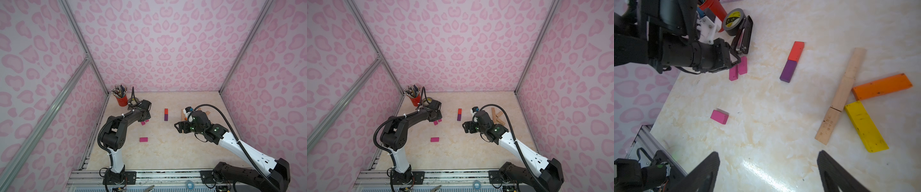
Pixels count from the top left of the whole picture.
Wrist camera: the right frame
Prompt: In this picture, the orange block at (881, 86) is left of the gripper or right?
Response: For the orange block at (881, 86), it's right.

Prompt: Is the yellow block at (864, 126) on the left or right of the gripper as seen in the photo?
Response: Right, that's it.

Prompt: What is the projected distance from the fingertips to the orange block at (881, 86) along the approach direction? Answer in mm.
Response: Still 146mm.

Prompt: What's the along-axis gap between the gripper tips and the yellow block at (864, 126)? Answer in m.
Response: About 0.105m, forward only.

